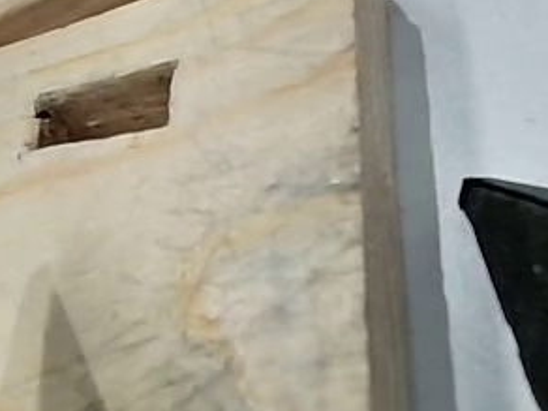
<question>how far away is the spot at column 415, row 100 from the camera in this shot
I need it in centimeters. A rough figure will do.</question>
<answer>I'd estimate 12 cm.</answer>
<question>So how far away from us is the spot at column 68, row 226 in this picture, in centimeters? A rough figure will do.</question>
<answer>Depth: 10 cm.</answer>
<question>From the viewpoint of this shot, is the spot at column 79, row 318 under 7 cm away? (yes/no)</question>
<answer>No</answer>
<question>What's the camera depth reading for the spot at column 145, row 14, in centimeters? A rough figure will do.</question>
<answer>11 cm, roughly.</answer>
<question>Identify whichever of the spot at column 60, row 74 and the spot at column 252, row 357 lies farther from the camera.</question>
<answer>The spot at column 60, row 74 is more distant.</answer>
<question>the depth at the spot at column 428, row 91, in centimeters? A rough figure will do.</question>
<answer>It's about 12 cm away.</answer>
